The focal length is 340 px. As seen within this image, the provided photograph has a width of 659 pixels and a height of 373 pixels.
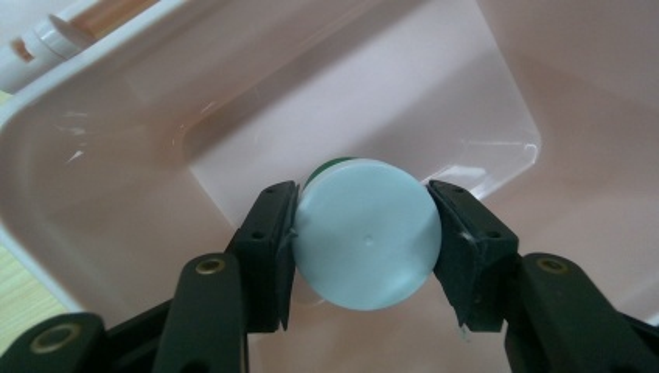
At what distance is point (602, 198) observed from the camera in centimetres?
17.6

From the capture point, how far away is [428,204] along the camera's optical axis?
8.9cm

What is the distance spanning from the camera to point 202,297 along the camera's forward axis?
61 millimetres

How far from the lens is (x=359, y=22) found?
0.20 m

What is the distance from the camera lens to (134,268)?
11.6cm

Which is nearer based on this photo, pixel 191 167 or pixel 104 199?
pixel 104 199

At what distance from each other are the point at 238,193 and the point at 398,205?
14.6 cm

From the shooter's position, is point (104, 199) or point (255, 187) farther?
point (255, 187)

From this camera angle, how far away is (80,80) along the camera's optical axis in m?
0.08

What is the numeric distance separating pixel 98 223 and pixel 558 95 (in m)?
0.24

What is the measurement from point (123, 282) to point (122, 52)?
0.07 meters

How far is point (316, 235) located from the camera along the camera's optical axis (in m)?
0.09

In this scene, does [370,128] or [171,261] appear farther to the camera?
[370,128]

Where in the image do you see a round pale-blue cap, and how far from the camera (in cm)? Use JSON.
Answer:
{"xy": [366, 243], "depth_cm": 8.9}

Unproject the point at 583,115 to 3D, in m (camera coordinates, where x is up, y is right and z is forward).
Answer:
(0.040, 0.143, 0.189)

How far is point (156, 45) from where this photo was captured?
90 mm

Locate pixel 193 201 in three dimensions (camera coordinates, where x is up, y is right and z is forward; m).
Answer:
(-0.008, -0.078, 0.193)
